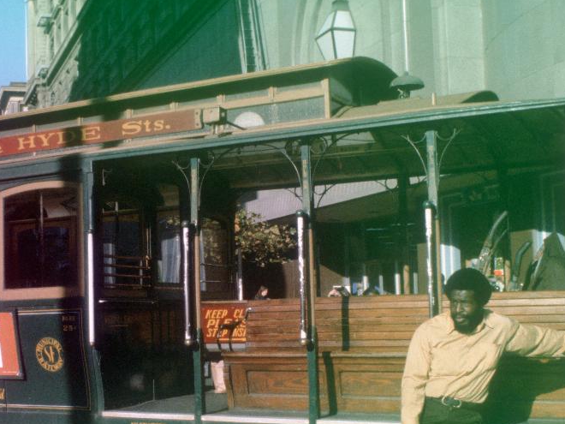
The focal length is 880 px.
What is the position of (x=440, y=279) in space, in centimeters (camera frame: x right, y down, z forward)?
(109, 47, 630)

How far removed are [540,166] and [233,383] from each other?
11.4 ft

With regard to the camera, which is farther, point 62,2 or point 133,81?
point 62,2

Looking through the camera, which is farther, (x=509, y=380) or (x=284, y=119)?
(x=284, y=119)

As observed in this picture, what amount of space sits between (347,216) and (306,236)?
9.03 m

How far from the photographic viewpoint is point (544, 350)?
5.64 meters

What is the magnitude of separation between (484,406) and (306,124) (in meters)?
2.42

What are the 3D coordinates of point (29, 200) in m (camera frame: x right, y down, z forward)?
(-2.27, -0.11, 7.79)

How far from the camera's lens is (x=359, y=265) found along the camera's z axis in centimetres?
1611

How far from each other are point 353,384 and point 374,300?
0.68 metres

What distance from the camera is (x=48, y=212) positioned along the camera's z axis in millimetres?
7748

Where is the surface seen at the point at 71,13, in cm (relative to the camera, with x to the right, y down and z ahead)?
(-1039, -979, 4327)

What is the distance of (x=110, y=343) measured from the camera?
7.74 metres

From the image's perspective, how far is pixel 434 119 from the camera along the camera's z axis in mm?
6471

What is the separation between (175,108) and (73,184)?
1655mm

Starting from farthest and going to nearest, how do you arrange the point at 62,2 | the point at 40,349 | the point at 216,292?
the point at 62,2 > the point at 216,292 > the point at 40,349

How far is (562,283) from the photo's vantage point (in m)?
6.97

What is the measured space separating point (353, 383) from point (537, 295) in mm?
1503

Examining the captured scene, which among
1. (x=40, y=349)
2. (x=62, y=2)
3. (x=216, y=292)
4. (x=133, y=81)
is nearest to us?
(x=40, y=349)

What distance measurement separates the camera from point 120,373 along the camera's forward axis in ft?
25.6

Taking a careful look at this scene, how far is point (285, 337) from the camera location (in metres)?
7.08

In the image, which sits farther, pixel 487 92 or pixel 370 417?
pixel 487 92

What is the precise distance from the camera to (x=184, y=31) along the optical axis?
26128 mm
